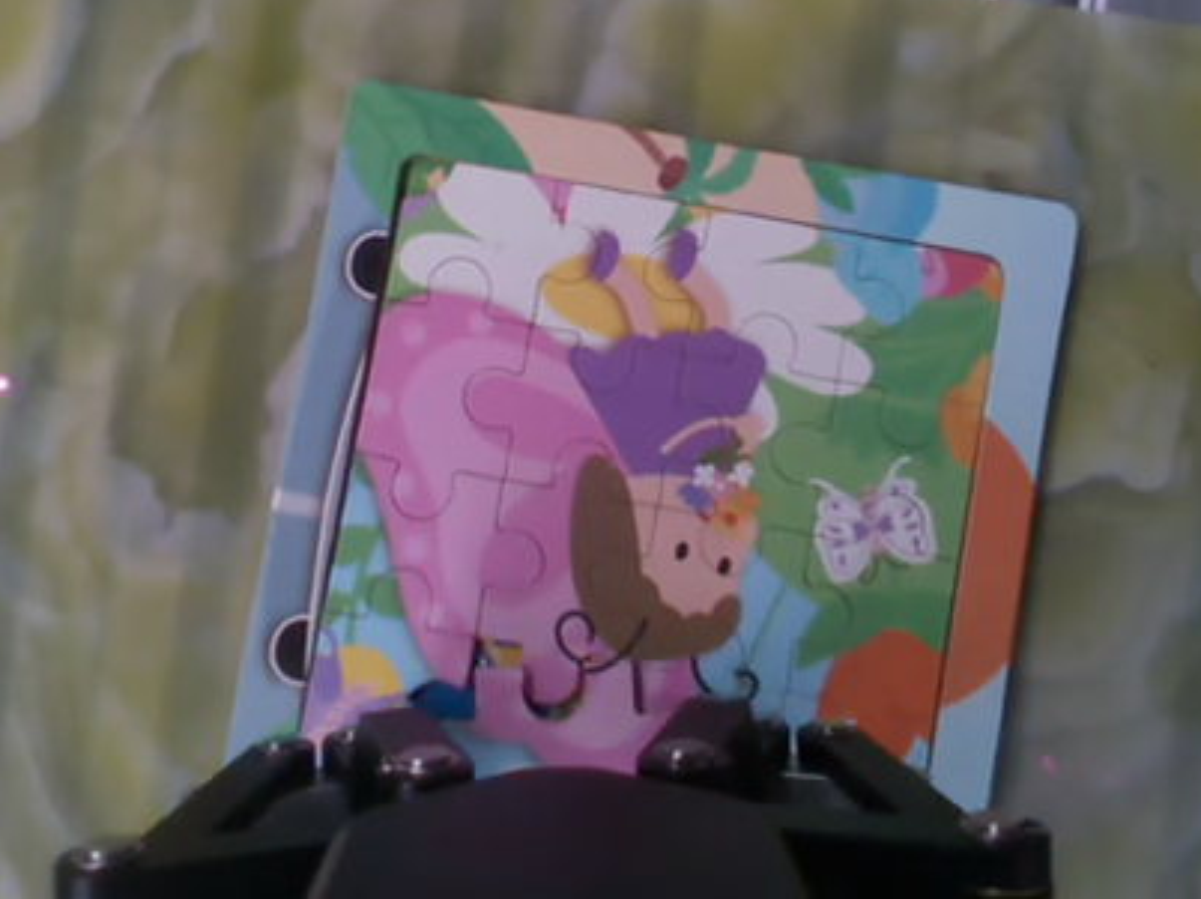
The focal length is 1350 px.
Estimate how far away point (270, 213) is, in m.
0.27
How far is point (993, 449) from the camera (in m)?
0.27
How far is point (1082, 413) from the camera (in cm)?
27.7
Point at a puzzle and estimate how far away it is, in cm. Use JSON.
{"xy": [685, 380], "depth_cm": 26.9}
